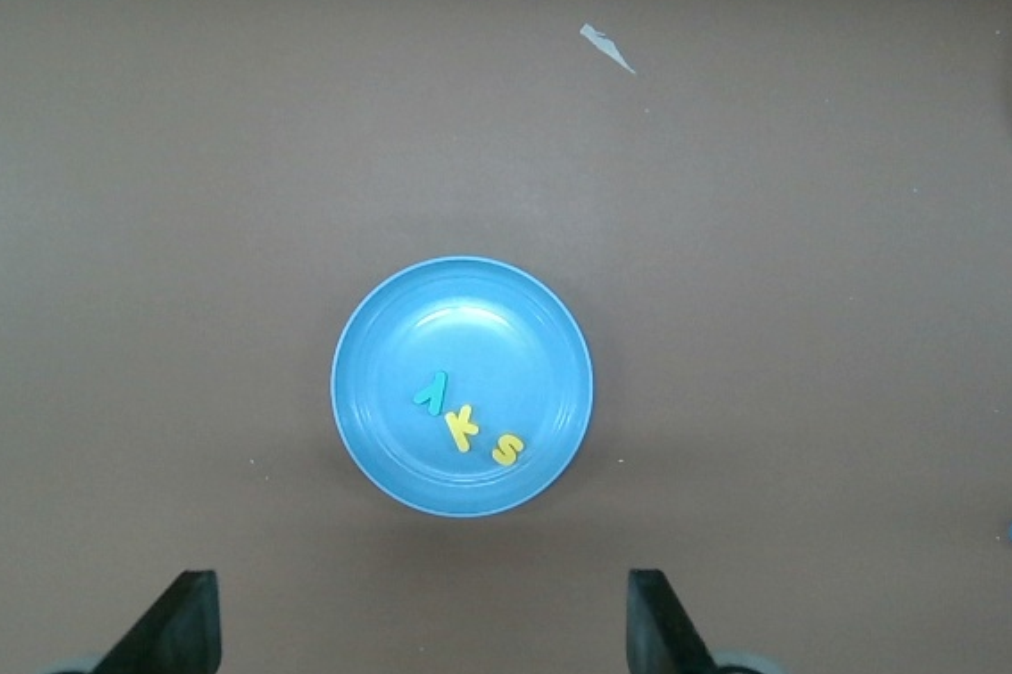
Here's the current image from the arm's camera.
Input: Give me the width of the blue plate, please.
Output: The blue plate: about 19.8cm.
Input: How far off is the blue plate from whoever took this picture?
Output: 53.9cm or so.
